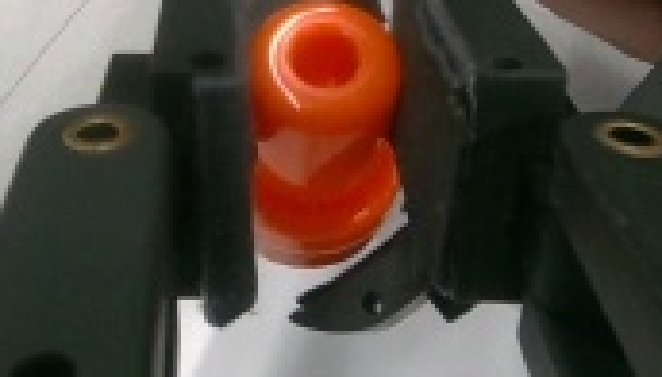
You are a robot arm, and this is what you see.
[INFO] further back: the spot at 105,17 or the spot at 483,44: The spot at 105,17.
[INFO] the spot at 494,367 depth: 197 mm.
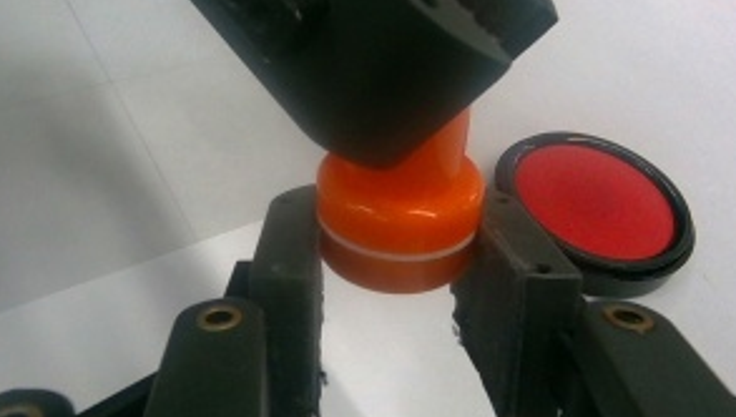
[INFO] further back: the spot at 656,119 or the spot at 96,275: The spot at 656,119.
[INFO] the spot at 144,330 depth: 151 mm.
